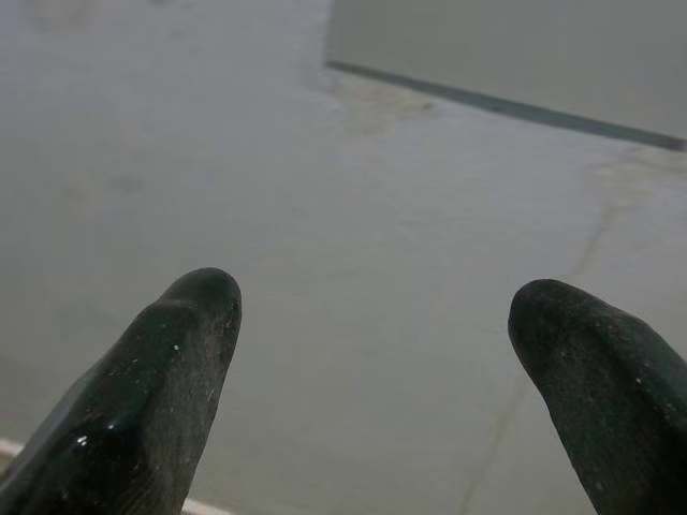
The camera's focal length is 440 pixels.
The point at (142,328) vs the point at (495,124), which is nearer the lens?
The point at (142,328)

quick check: the point at (162,136) or the point at (648,424) closer to cam?
The point at (648,424)

How far into the scene is the point at (215,288), counting from the camera (millimetres)?
91mm

what depth is the point at (414,322) at
(Unit: millimetres)
452mm

How far is the point at (118,164) from where the picture was taken (millimetres)?
423mm

Give me the direct distance from the point at (648,424) to the point at (142,328). (Unit: millimetres)
77mm

what's the real distance the point at (495,124) to the point at (414,322)
(Unit: millimetres)
208mm

Q: distance between the point at (215,288) and the point at (162,136) (millimetres)?
365mm

